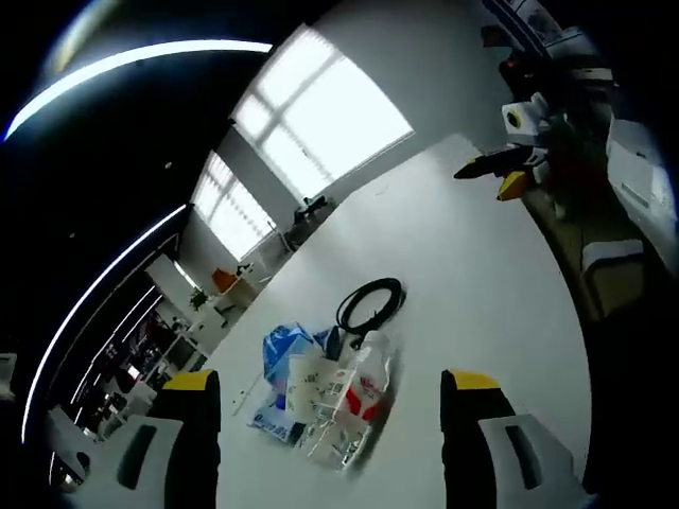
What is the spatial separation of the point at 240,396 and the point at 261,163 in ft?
10.015

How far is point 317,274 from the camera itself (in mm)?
777

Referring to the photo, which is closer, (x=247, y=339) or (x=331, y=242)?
(x=247, y=339)

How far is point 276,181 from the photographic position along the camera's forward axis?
2.871m

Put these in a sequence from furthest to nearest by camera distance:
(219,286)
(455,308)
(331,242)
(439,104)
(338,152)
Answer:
(219,286) → (338,152) → (439,104) → (331,242) → (455,308)

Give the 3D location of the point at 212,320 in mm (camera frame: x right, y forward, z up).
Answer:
(-1845, 3000, -757)

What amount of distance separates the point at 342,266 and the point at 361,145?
6.504 feet

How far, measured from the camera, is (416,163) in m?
1.193

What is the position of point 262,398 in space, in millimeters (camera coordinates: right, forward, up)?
(-147, 391, -260)

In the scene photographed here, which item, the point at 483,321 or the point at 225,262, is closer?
the point at 483,321

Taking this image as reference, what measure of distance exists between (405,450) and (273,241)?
2.718 meters

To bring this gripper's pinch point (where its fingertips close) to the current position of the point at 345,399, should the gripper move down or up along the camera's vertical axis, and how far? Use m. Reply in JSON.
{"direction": "down", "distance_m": 0.082}

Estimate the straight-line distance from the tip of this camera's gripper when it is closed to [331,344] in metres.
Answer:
0.248

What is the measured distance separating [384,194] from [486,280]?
0.902 m

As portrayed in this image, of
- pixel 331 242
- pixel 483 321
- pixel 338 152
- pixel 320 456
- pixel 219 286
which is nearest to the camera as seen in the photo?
pixel 320 456

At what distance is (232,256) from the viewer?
183.31 inches

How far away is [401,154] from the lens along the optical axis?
195.3 cm

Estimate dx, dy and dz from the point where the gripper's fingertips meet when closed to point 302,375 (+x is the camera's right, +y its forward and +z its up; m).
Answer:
(-0.035, 0.122, -0.075)

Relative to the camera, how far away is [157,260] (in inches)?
179.06

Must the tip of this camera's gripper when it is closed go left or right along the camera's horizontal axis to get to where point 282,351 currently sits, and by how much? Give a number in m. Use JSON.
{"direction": "left", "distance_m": 0.078}

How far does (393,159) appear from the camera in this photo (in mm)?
2031

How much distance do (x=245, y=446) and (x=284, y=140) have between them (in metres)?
2.964

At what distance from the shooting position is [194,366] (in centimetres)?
215.9

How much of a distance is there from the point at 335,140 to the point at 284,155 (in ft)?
2.544

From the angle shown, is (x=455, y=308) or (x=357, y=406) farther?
(x=455, y=308)

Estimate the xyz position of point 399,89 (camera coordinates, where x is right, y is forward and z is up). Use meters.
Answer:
(0.591, 1.503, 1.658)

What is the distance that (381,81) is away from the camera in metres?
1.515
